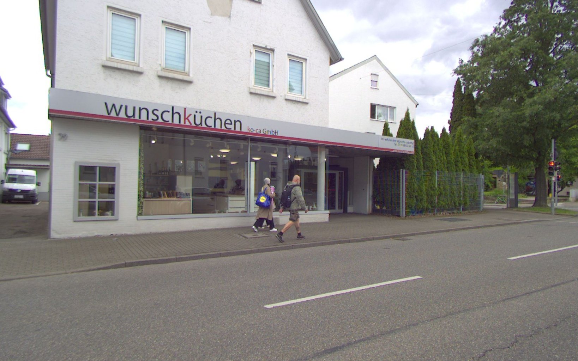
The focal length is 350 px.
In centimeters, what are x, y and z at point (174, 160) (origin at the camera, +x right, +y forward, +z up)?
(-509, 1524, 87)

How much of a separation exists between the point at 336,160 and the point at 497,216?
8167 millimetres

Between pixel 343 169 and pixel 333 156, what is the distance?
6.25 ft

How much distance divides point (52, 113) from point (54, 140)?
647 mm

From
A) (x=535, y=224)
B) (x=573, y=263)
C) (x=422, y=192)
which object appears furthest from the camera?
(x=422, y=192)

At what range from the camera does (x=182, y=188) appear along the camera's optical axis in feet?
42.6

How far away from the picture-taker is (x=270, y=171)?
1594 centimetres

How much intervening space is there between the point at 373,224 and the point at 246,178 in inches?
192

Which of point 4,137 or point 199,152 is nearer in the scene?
point 199,152

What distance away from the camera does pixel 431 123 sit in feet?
59.6

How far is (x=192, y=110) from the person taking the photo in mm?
10043

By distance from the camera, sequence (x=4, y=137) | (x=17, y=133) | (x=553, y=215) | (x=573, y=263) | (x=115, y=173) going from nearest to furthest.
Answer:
(x=573, y=263) → (x=115, y=173) → (x=553, y=215) → (x=4, y=137) → (x=17, y=133)

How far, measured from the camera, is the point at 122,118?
352 inches

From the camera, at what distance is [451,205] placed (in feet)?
61.8

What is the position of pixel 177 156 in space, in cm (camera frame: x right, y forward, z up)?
(-501, 1532, 102)

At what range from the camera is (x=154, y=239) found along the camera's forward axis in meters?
8.68

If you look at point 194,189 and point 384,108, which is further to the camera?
point 384,108

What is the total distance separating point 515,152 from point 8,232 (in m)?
28.1

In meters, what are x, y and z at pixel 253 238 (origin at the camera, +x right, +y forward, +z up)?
(-0.97, 9.33, -1.51)

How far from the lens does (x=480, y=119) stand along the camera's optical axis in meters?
23.9

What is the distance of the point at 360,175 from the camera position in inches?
711

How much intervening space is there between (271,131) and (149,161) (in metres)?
5.26

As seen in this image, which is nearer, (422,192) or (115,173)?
(115,173)
